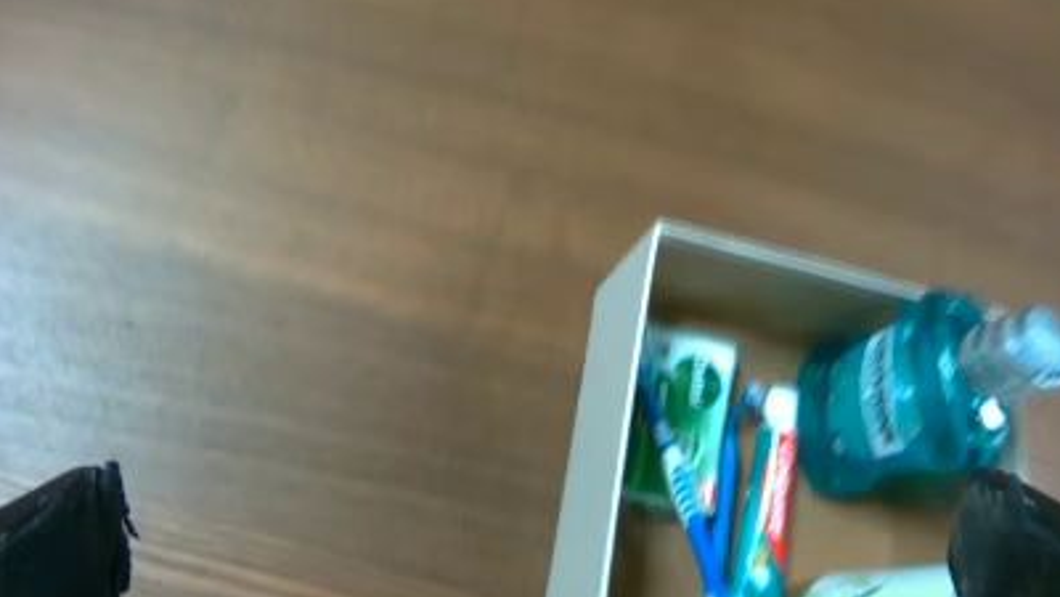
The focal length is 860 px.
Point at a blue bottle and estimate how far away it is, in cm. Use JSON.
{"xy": [910, 394], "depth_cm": 38.4}
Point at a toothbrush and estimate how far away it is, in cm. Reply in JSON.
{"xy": [682, 478], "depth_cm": 42.6}
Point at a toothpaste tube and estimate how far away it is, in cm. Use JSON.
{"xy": [764, 539], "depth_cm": 43.2}
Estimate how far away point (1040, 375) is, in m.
0.33
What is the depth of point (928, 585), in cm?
34.8
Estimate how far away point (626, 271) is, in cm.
41.8
